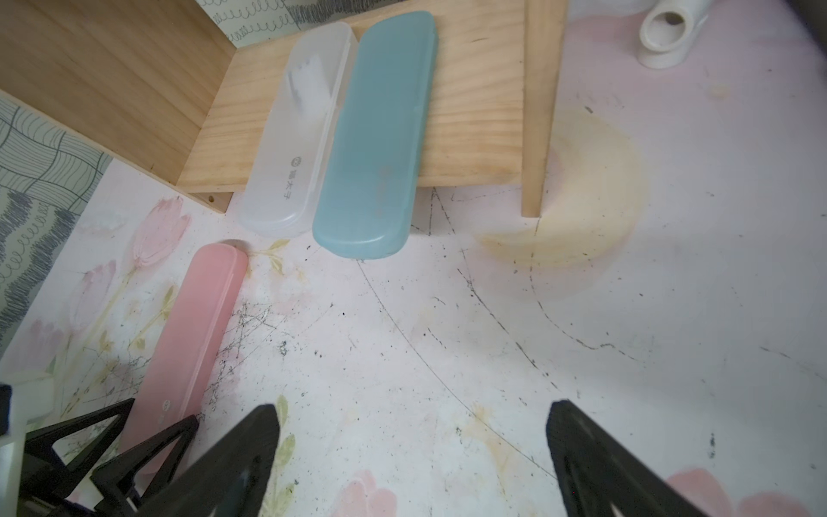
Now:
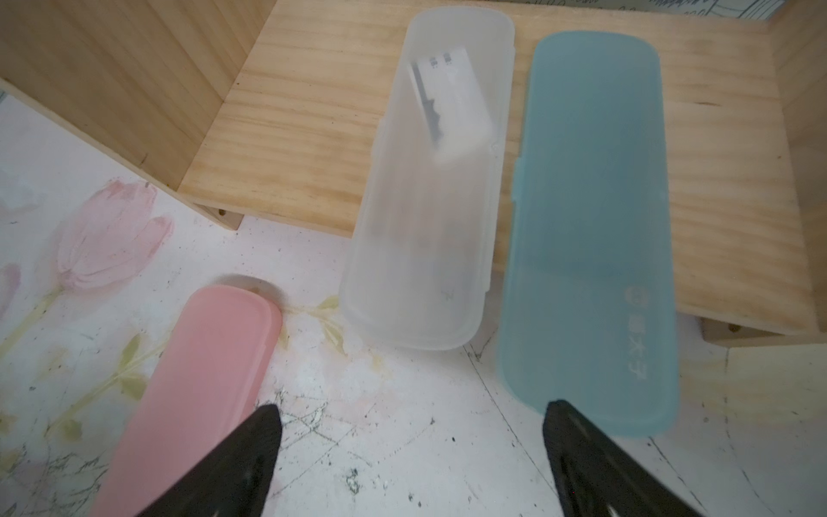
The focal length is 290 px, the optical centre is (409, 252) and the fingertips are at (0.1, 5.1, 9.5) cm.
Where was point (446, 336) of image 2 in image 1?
[285, 220]
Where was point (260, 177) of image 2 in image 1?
[216, 166]
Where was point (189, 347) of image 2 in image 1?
[192, 282]
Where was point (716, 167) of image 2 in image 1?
[477, 81]
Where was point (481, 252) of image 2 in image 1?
[313, 171]
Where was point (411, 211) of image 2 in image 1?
[279, 157]
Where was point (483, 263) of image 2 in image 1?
[313, 176]
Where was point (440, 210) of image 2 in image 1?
[294, 152]
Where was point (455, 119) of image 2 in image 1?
[310, 98]
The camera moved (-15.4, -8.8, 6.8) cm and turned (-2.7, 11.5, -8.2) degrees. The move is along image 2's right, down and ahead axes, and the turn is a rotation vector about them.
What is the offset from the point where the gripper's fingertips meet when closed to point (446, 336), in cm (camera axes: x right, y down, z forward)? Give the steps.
Match in image 1: (285, 220)
Lens distortion: small
With the camera's turn undone = (285, 220) rotated by (2.7, -11.5, 8.2) degrees = (215, 177)
Parallax in x = 215 - 446 = -231 px
Pixels from centre = 215 - 409 = -194 px
Depth = (focal length * move right - pixels from centre * move ahead) / parallax = (290 * (-15.4) - (-194) * 6.8) / (-231) = (-4466 - (-1319.2)) / (-231) = -3146.8 / (-231) = 13.6 cm
Right of the camera ≈ 1.7 cm
Down from the camera ≈ 3.7 cm
Offset = (right, down, depth) - fingertips = (1.7, 3.7, 13.6) - (0.1, 5.1, 9.5) = (1.6, -1.4, 4.1) cm
If I closed now, would that point be between the fingertips? no
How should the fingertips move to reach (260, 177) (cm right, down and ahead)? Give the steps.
Match in image 1: (216, 166)
Lens distortion: small
With the camera's turn undone = (216, 166) rotated by (2.7, -11.5, 8.2) degrees = (132, 97)
Parallax in x = 132 - 260 = -128 px
Pixels from centre = 132 - 409 = -277 px
Depth = (focal length * move right - pixels from centre * move ahead) / parallax = (290 * (-15.4) - (-277) * 6.8) / (-128) = (-4466 - (-1883.6)) / (-128) = -2582.4 / (-128) = 20.2 cm
Right of the camera ≈ -10.4 cm
Down from the camera ≈ -4.9 cm
Offset = (right, down, depth) - fingertips = (-10.4, -4.9, 20.2) - (0.1, 5.1, 9.5) = (-10.5, -10.0, 10.7) cm
If I closed now, would that point be between the fingertips? no
